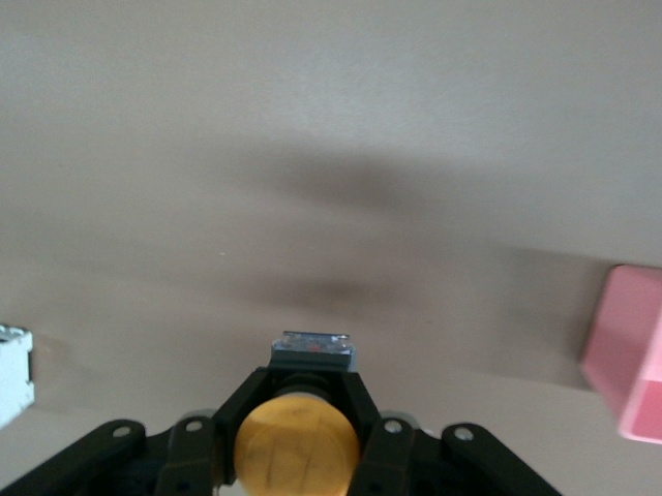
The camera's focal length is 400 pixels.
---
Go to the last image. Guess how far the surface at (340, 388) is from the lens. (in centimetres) 14.8
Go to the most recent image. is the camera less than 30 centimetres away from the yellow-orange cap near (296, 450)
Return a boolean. true
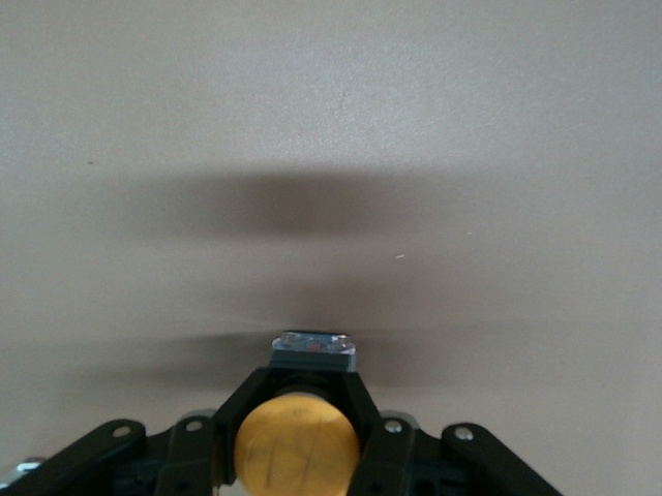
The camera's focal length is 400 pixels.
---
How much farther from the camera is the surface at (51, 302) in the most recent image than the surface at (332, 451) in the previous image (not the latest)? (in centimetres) 7.6
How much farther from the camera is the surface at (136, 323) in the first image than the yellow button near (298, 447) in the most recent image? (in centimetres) 22.7
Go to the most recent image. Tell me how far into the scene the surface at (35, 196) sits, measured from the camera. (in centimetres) 18.0
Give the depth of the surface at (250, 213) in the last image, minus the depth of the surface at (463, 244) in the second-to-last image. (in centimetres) -12.4
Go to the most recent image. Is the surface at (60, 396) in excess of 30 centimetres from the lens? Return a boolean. false
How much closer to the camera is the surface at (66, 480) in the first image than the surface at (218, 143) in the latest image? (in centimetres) 8.3
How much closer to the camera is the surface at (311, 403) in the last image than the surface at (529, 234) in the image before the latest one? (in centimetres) 18.0
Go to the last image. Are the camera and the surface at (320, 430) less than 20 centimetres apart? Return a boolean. true
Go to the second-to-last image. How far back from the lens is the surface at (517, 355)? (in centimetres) 32.6
